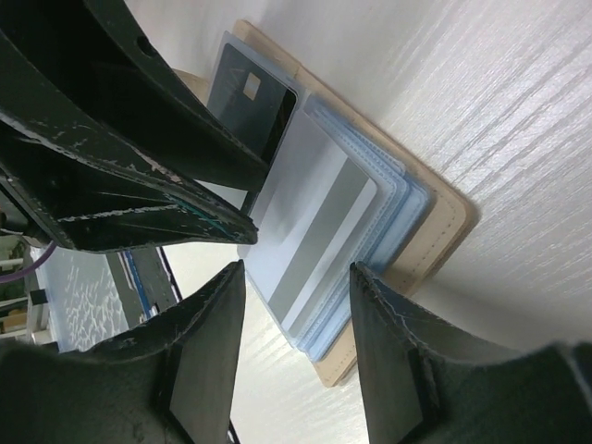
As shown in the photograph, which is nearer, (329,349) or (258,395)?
(329,349)

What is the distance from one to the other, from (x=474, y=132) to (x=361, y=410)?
0.121 m

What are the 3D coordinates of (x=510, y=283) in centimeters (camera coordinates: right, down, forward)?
(6.4, 1.8, 11.8)

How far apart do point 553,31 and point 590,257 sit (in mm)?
60

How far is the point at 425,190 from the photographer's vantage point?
13.5 cm

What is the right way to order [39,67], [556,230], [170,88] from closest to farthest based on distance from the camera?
[556,230] → [39,67] → [170,88]

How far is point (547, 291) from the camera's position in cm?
11.1

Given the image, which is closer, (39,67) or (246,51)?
(39,67)

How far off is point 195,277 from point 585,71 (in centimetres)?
24.1

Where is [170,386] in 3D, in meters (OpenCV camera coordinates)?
(-0.019, 0.025, 0.062)

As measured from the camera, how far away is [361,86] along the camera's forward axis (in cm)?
15.4

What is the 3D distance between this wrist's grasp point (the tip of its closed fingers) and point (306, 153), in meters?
0.050

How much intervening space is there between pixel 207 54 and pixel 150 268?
18.6cm

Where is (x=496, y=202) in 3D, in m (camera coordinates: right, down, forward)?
(0.060, -0.006, 0.119)

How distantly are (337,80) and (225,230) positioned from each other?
0.254 ft

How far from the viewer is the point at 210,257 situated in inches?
10.17

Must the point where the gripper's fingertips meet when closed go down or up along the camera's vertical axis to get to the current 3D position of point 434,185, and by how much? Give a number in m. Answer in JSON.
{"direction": "up", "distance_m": 0.030}

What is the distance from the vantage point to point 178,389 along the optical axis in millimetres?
66

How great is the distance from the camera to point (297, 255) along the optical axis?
175mm

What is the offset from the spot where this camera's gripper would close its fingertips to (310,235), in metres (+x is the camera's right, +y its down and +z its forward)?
(0.006, -0.012, 0.019)

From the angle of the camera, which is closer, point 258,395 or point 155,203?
point 155,203

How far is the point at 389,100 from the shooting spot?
14.4 centimetres

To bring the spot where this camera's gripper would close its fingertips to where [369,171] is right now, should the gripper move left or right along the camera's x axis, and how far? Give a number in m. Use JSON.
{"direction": "right", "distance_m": 0.026}

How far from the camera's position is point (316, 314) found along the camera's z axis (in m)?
0.169

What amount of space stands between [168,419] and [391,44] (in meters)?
0.134

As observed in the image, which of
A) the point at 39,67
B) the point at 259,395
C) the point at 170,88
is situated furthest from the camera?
the point at 259,395

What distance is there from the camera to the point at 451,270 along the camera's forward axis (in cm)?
13.2
